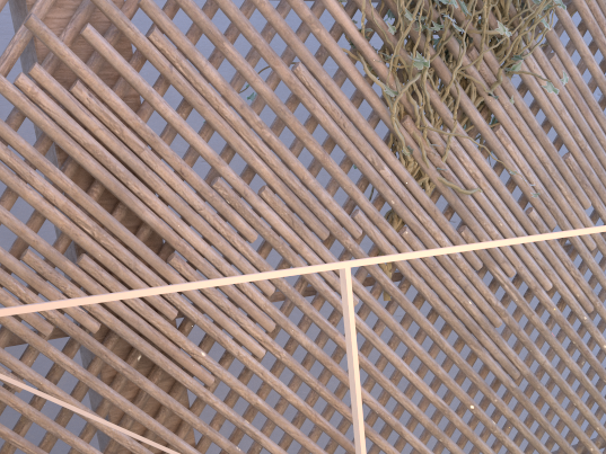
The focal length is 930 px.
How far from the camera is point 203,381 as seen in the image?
2.68 m

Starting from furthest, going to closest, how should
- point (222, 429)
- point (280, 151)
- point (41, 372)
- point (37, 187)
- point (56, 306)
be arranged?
point (222, 429) > point (41, 372) > point (280, 151) > point (37, 187) > point (56, 306)

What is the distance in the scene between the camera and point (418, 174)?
3162 mm

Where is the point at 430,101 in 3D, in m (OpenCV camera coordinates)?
(0.39, -0.35, 3.14)

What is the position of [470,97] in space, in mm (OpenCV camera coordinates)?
(530, -377, 3288)

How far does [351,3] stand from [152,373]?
1.19 m

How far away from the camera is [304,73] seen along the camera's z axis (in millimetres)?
2881

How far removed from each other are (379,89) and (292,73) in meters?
1.87

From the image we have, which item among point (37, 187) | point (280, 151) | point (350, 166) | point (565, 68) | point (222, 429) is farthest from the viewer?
point (222, 429)

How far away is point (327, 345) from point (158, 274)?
1981 millimetres

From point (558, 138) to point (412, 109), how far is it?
27.6 inches

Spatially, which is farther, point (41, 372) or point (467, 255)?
point (41, 372)

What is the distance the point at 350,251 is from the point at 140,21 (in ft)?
5.47

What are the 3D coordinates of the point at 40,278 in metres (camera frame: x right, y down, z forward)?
(-0.65, 0.13, 2.45)

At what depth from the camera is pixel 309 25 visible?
9.53 feet

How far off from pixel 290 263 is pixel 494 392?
0.94 m

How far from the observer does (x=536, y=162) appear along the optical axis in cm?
337

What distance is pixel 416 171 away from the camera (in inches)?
123

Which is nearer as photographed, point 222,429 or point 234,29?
point 234,29

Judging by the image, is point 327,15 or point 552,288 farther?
point 327,15

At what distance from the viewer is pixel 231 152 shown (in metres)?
2.82

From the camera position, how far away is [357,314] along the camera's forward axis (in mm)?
2969

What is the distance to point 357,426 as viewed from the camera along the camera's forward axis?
1313mm
